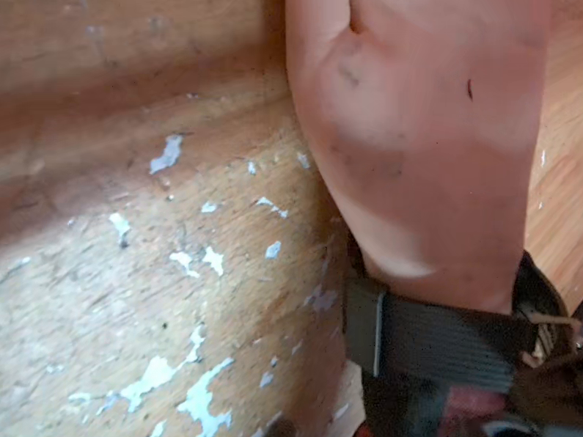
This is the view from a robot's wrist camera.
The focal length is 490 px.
[INFO] depth of the surface at (311, 100) (cm): 14
[INFO] estimated depth of the surface at (308, 290) (cm): 19
[INFO] farthest of the surface at (17, 195) and the surface at (427, 415): surface at (427, 415)
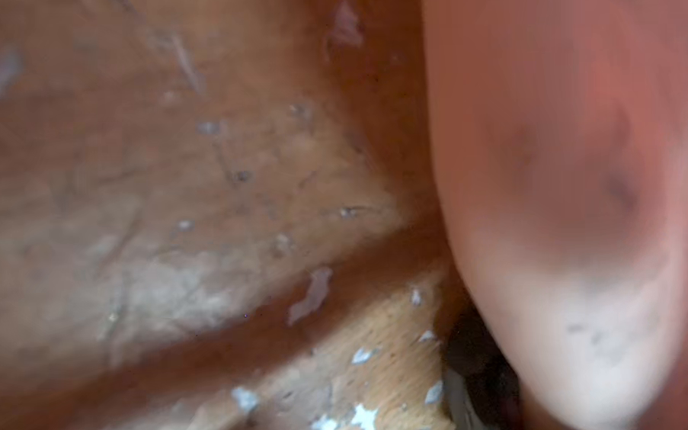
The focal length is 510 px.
[INFO] depth of the surface at (397, 110) (cm): 10
[INFO] estimated depth of the surface at (136, 67) (cm): 8
